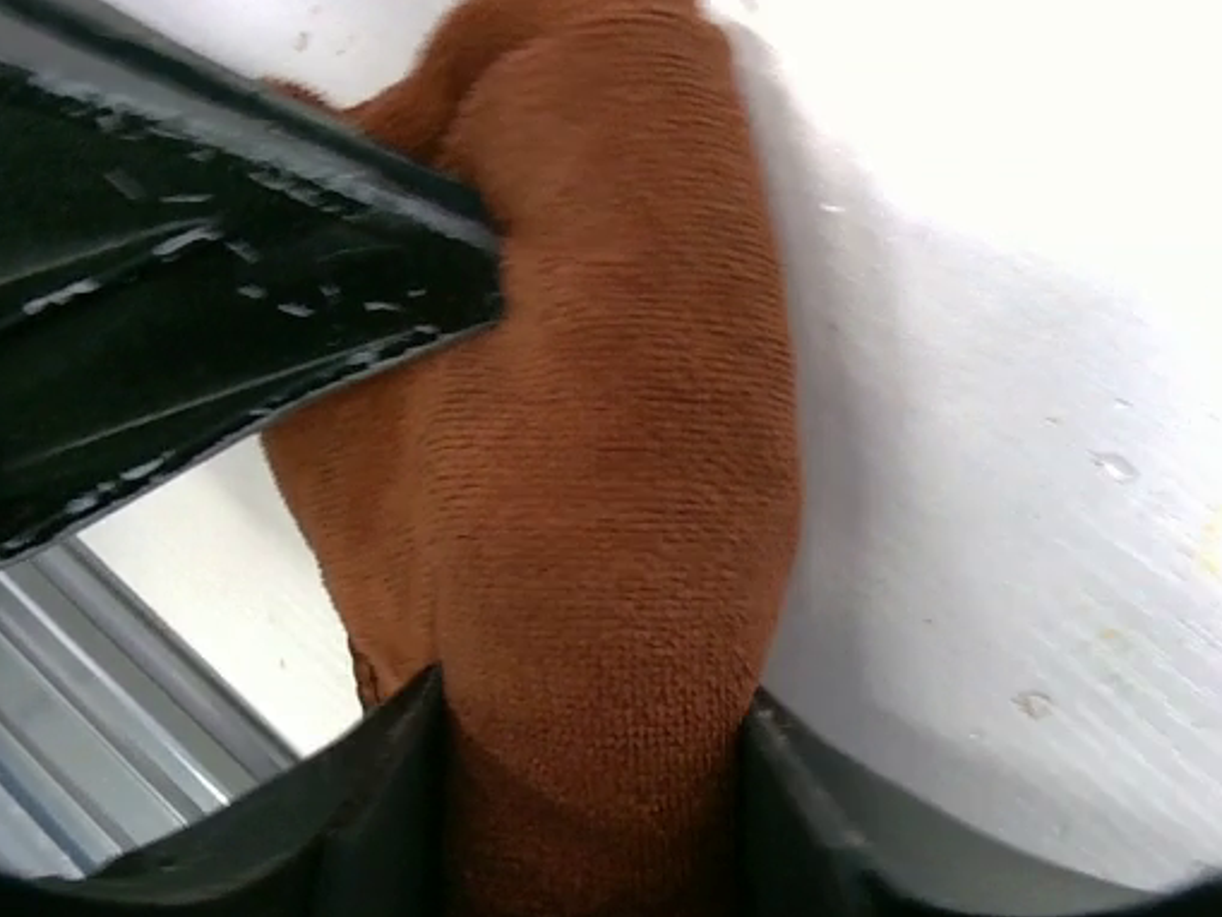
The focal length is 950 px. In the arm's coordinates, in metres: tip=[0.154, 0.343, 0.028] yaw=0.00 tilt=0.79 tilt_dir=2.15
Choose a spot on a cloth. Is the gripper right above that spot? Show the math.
Cloth: pixel (553, 512)
Where the gripper would land: (586, 690)
Error right in the image ~ 0.009 m (measured in the arm's xy plane; from this camera angle, the point appears left of the landing spot)
Error up in the image ~ 0.033 m
Image right, in the arm's axes = (cos(yaw), sin(yaw)) = (cos(0.00), sin(0.00)) = (1.000, 0.000)
Image up, in the arm's axes = (-sin(yaw), cos(yaw)) = (0.000, 1.000)
Move = error right * image right + error up * image up = 0.009 * (1.000, 0.000) + 0.033 * (0.000, 1.000) = (0.009, 0.033) m
Target = tip + move = (0.154, 0.343) + (0.009, 0.033) = (0.163, 0.376) m
Length of the move = sqrt(0.009**2 + 0.033**2) = 0.034 m
Lined up (within 0.02 m)? 0.034 >= 0.02, so no
